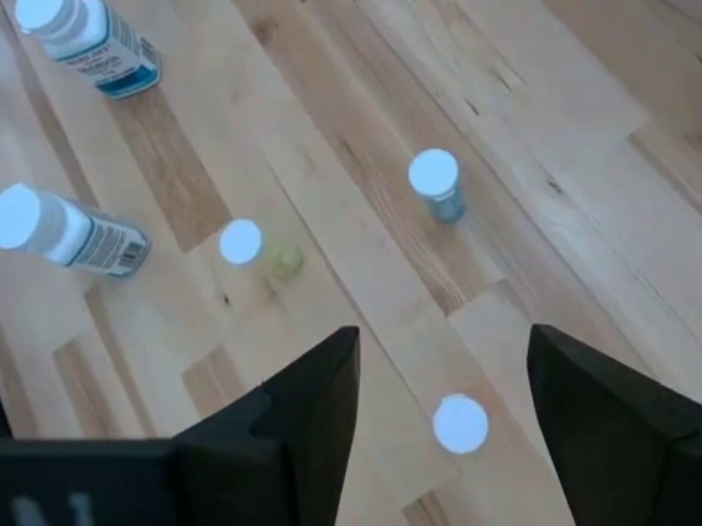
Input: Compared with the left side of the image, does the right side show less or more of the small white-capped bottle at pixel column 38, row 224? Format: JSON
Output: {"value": "less"}
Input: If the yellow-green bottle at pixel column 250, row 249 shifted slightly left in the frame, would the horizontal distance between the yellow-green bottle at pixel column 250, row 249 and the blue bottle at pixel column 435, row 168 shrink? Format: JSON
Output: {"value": "no"}
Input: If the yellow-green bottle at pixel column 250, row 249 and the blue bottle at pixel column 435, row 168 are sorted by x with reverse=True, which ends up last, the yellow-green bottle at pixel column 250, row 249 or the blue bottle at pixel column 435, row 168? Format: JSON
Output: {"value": "the yellow-green bottle"}
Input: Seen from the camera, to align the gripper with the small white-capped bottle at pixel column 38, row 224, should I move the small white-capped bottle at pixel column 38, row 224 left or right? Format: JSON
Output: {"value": "right"}
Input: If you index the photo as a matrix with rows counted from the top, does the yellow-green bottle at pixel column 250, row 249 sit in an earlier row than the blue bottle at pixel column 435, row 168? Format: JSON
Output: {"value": "no"}
